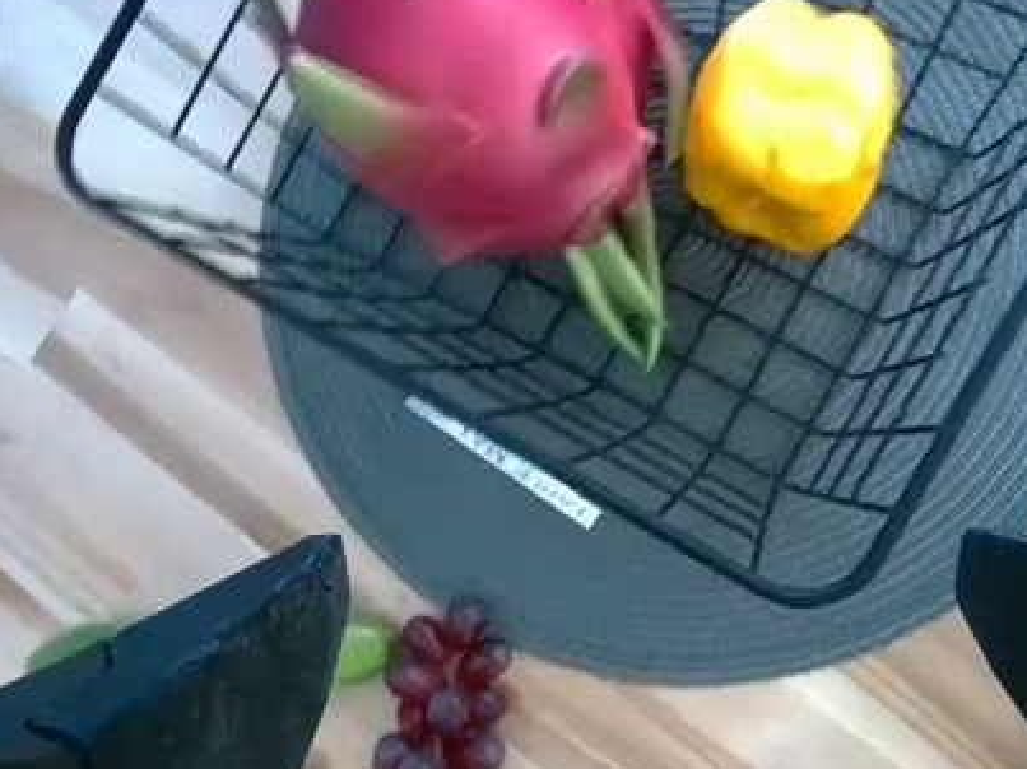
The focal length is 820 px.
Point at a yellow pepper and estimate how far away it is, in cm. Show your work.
Pixel: (783, 118)
Edges: (690, 99), (888, 148)
Apparent size = √((888 - 690)² + (148 - 99)²) = 204 px
Actual size ≈ 7.1 cm
Depth = focal length × actual size / apparent size = 820 × 7.1 / 204 = 28.5 cm
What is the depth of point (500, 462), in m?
0.359
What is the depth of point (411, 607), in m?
0.361
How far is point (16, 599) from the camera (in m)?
0.394
